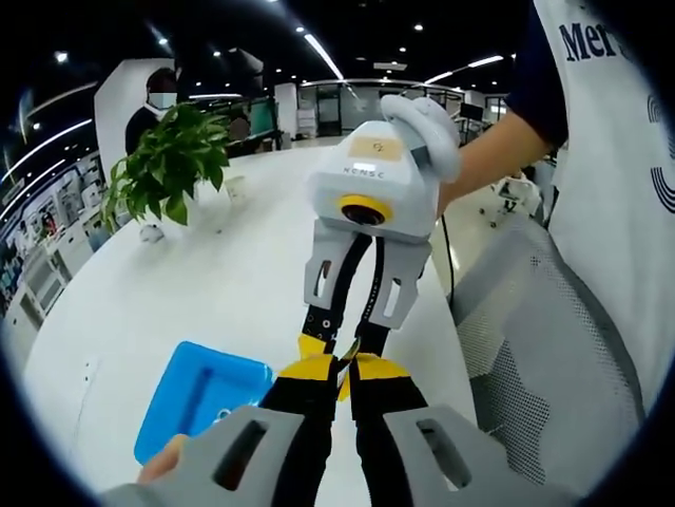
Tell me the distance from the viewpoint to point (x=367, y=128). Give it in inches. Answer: 4.0 inches
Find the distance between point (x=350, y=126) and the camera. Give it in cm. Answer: 545.8 centimetres
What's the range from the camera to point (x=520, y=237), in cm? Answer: 20.8 centimetres
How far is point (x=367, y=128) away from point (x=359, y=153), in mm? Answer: 20 millimetres
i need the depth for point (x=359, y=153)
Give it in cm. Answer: 9.6 centimetres
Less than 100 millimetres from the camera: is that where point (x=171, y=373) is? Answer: nope
